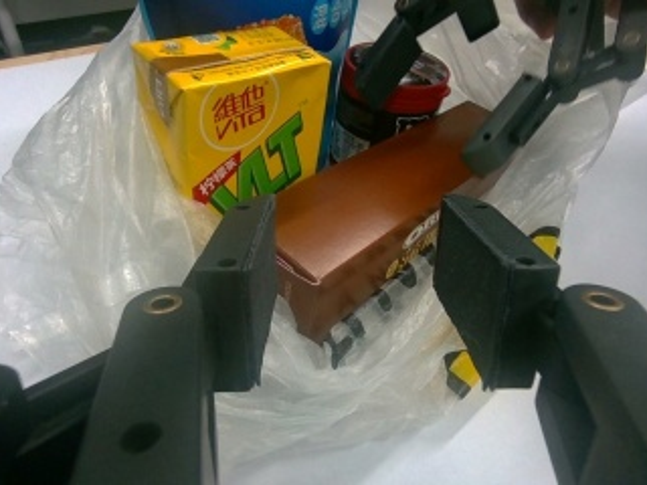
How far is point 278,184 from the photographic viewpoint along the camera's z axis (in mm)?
199

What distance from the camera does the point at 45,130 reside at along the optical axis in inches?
5.29

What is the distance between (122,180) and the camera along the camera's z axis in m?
0.15

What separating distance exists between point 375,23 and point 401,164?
0.479 ft

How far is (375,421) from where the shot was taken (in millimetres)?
165

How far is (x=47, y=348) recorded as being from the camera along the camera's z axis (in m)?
0.17

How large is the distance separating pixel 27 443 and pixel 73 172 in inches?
3.66

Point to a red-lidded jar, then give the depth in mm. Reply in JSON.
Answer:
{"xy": [407, 98], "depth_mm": 245}

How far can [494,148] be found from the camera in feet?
0.57

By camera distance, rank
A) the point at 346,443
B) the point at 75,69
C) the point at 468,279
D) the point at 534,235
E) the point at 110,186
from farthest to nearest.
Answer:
1. the point at 75,69
2. the point at 534,235
3. the point at 346,443
4. the point at 110,186
5. the point at 468,279

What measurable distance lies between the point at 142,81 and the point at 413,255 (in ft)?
0.46

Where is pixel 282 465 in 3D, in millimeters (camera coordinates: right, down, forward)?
(-15, 83, 163)

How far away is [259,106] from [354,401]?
0.11m

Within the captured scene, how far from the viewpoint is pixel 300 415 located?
0.13 metres

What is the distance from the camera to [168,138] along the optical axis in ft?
0.53

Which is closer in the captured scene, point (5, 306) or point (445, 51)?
point (5, 306)

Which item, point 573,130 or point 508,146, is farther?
point 573,130

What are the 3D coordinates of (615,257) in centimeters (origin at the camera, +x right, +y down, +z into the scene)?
(18.6, 1.0, 27.4)
